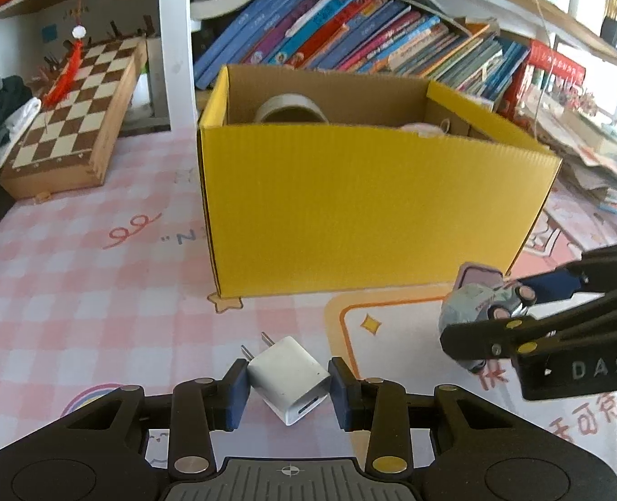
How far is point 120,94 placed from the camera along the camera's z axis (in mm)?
359

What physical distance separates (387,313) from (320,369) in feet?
0.342

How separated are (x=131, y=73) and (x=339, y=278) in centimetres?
41.7

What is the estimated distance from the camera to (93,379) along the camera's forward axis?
16.2 cm

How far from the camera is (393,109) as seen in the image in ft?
1.178

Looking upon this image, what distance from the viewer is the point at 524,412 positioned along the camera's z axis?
16.6 centimetres

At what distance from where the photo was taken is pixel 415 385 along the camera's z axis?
0.181m

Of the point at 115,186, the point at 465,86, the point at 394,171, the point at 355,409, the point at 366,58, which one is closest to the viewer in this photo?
the point at 355,409

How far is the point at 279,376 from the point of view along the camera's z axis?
130 millimetres

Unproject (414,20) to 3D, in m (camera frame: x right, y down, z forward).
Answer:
(0.186, -0.402, 0.465)

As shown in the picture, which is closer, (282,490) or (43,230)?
(282,490)

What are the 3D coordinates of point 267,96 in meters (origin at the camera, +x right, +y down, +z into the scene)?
(-0.041, -0.165, 0.332)

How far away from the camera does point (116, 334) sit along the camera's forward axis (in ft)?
0.621

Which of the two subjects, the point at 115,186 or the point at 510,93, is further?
the point at 510,93

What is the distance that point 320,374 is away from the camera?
0.424ft

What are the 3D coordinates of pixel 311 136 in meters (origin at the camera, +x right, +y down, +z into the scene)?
(0.002, -0.055, 0.157)

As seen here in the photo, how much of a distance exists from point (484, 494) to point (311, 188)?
0.156 m

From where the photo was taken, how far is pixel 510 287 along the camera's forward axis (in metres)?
0.165

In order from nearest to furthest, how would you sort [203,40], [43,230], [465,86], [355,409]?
[355,409], [43,230], [203,40], [465,86]

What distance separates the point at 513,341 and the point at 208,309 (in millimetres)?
178

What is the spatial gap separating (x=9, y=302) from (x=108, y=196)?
0.158 metres

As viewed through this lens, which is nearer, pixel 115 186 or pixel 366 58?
pixel 115 186

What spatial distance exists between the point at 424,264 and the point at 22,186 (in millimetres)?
438
